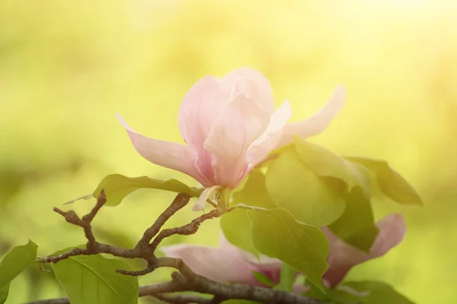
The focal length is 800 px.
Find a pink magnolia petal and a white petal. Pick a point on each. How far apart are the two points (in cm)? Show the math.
Pink magnolia petal: at (201, 118), depth ≈ 56.8 cm
White petal: at (164, 152), depth ≈ 56.4 cm
Offset across the image ≈ 3.5 cm
Depth offset = 56.8 − 56.4 = 0.4 cm
Total distance = √(offset across the image² + depth offset²) = √(3.5² + 0.4²) = 3.5 cm
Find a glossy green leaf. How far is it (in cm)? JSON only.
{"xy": [132, 185], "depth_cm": 55.4}
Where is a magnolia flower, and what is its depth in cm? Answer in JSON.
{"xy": [269, 267], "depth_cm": 71.3}
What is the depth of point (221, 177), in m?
0.570
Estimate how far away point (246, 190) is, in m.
0.663
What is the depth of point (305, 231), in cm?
55.1
